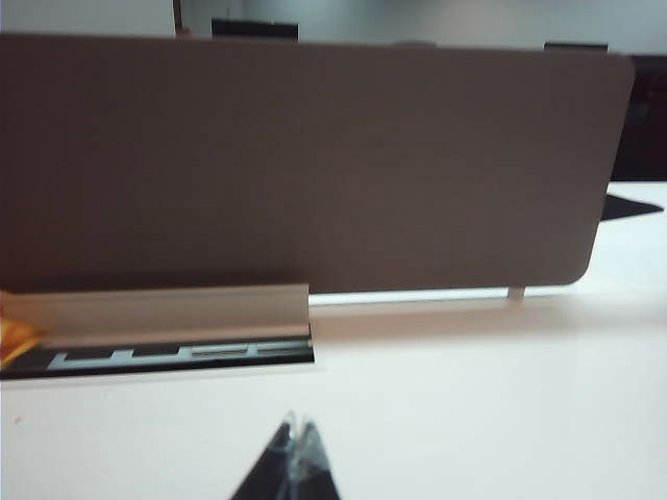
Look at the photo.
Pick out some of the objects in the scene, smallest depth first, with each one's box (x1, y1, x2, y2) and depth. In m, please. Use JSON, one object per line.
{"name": "orange plastic wrapper", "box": [0, 317, 43, 368], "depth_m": 0.542}
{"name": "brown desk divider panel", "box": [0, 34, 633, 293], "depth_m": 0.553}
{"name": "black monitor", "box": [612, 55, 667, 181], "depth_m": 2.275}

